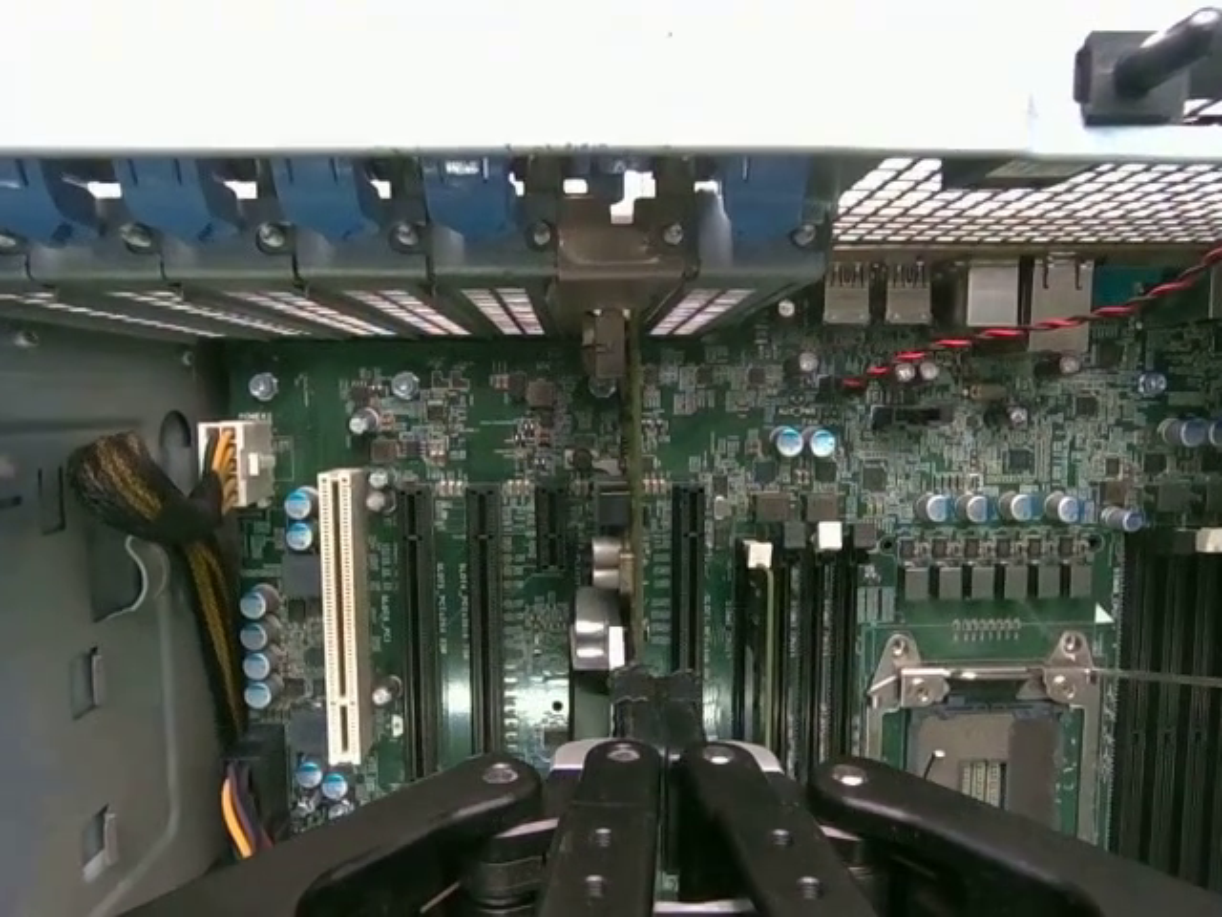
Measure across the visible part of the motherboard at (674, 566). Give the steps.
Real size ≈ 27.4 cm
Endpoints: (243, 559), (1125, 574)
Size in pixels = √((1125 - 243)² + (574 - 559)²) = 882 px
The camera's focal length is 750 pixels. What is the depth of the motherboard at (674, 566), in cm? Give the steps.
Depth = focal length × real size / size in pixels = 750 × 27.4 / 882 = 23.3 cm
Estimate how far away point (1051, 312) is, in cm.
19.9
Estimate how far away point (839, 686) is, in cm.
23.2
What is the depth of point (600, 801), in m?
0.094
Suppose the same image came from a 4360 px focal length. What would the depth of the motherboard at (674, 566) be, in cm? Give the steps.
Depth = focal length × real size / size in pixels = 4360 × 27.4 / 882 = 135.4 cm
